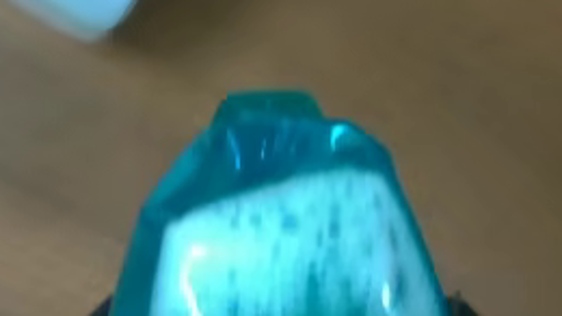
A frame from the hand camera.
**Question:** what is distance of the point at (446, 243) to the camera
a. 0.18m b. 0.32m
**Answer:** b

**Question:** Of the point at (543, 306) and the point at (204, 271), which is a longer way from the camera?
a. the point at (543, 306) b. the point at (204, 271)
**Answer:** a

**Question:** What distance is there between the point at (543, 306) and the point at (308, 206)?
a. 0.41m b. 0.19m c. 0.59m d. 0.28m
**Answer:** d

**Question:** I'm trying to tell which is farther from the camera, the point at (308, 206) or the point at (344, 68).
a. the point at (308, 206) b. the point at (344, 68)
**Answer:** b

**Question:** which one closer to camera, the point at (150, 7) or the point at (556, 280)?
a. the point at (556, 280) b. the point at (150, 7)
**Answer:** b

